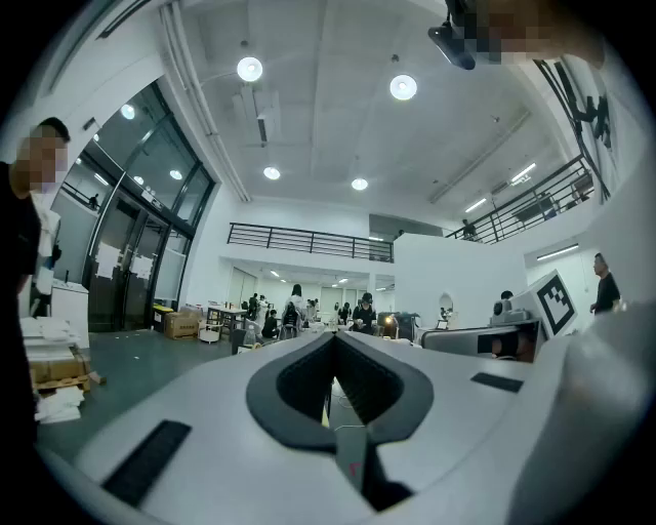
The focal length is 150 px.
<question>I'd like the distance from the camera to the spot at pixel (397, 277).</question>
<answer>16.2 ft.</answer>
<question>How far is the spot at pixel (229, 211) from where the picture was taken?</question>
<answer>15.5 ft.</answer>
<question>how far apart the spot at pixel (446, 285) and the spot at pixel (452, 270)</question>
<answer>1.2 ft.</answer>
